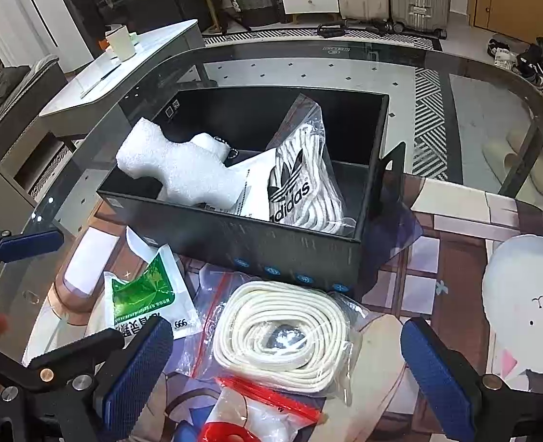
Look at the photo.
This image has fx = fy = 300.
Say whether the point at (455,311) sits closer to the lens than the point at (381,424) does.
no
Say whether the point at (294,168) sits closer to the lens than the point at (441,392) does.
no
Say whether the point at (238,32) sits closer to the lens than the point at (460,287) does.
no
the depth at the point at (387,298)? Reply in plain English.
That's 0.173 metres.
